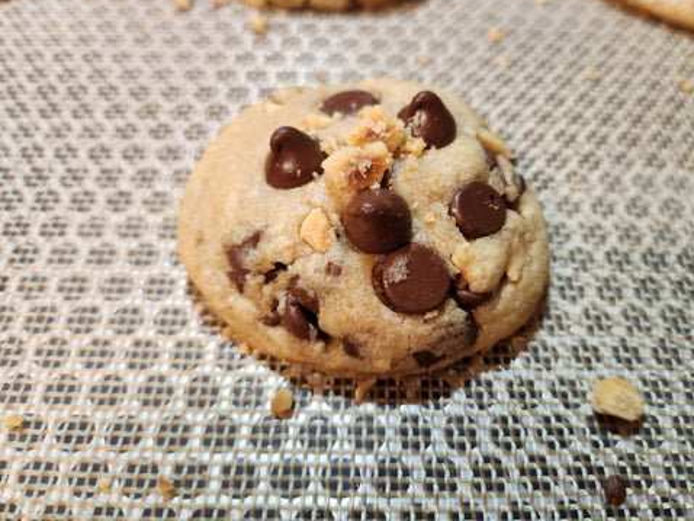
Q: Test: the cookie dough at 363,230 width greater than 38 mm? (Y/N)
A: Y
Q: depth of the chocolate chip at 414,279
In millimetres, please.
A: 107
